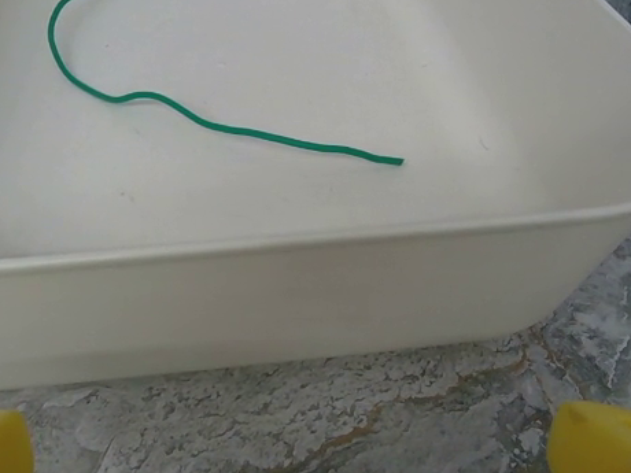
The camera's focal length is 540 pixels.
the white tray at pixel 43,235 side relative to gripper (left/right) = left
the white tray at pixel 43,235 offset from the gripper tips along pointing direction (inches) = 4.5
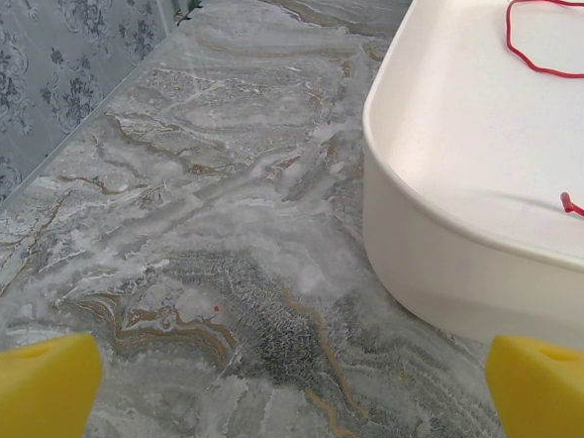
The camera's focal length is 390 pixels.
the white tray at pixel 477,139 side relative to gripper (left/right) = right
the white tray at pixel 477,139 offset from the gripper tips along pointing direction (inches) = 6.2
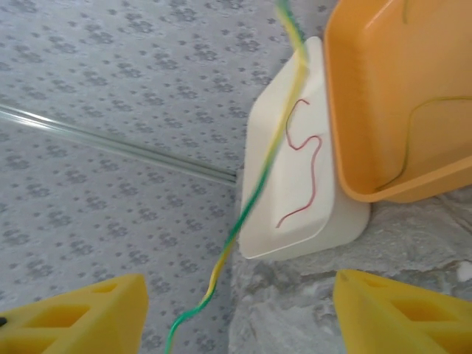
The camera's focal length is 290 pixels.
the orange tray at pixel 399,54 side relative to gripper (left/right) = right
the orange tray at pixel 399,54 offset from the gripper tips along pointing direction (inches) = 14.4
